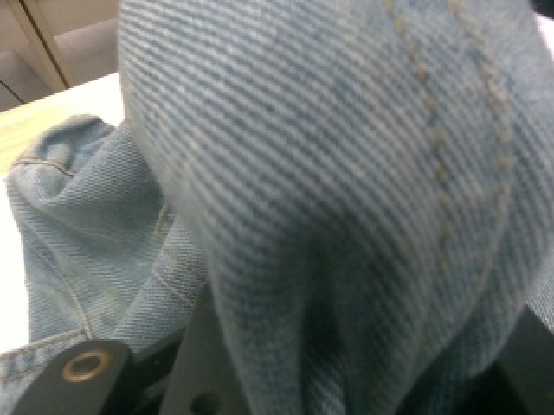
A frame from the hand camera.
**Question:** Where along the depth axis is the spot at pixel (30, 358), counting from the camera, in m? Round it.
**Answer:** 0.16

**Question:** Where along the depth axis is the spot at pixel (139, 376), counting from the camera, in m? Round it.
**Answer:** 0.07

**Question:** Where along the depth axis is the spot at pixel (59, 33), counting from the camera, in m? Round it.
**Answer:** 1.20

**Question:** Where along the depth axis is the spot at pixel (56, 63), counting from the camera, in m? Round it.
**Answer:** 1.24

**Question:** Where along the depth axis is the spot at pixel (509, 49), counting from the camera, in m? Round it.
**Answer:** 0.05

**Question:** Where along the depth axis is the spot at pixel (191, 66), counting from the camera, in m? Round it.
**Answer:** 0.05

